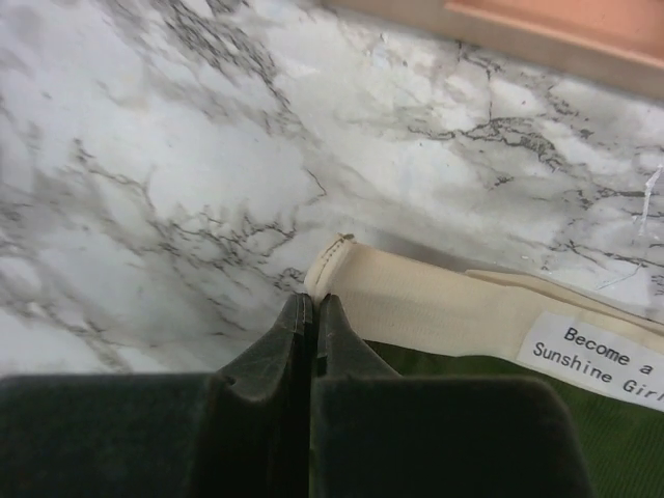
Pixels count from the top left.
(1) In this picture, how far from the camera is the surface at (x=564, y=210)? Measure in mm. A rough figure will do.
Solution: Roughly 176 millimetres from the viewpoint.
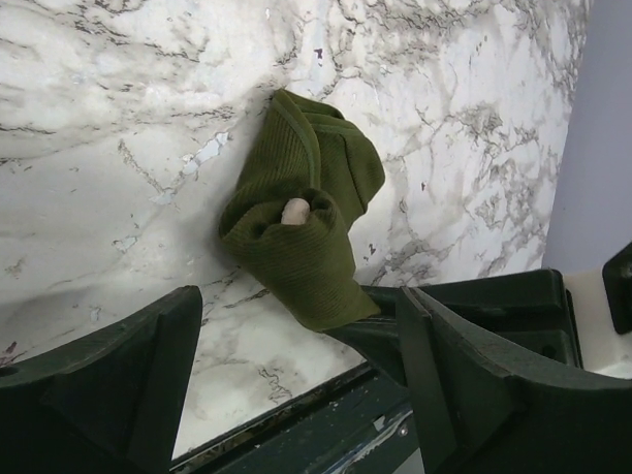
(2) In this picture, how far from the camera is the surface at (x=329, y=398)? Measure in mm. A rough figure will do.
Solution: Roughly 298 millimetres from the viewpoint.
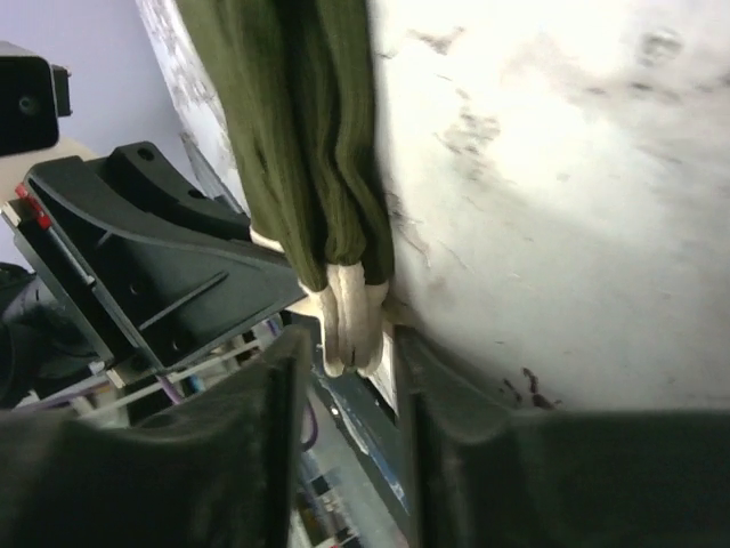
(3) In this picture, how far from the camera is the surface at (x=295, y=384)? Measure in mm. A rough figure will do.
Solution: Roughly 134 millimetres from the viewpoint.
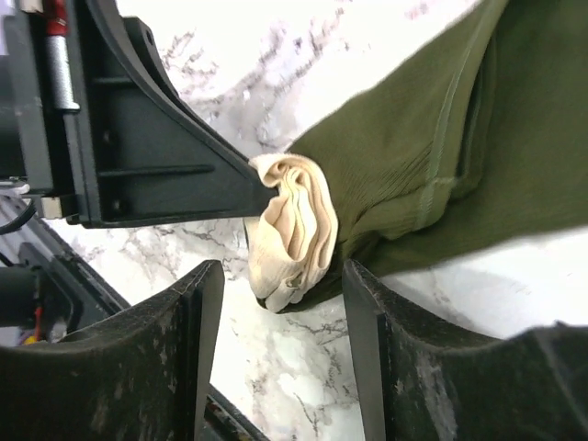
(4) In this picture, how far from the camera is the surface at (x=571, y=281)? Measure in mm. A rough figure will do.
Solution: Roughly 118 millimetres from the viewpoint.
